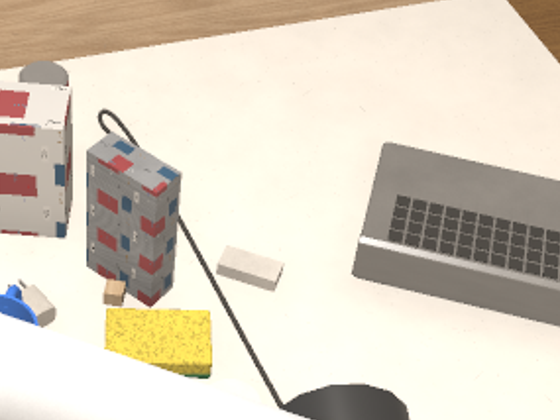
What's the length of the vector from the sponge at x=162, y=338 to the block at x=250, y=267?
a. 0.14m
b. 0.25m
a
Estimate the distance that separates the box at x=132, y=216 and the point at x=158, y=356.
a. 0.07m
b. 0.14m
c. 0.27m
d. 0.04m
b
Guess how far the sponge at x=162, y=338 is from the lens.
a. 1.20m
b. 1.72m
a
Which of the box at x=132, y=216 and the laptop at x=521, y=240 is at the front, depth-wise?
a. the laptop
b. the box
b
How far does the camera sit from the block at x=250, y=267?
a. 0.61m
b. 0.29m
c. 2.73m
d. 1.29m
d
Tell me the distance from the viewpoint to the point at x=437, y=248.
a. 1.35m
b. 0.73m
a
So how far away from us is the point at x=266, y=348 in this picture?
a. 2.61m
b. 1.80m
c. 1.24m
c
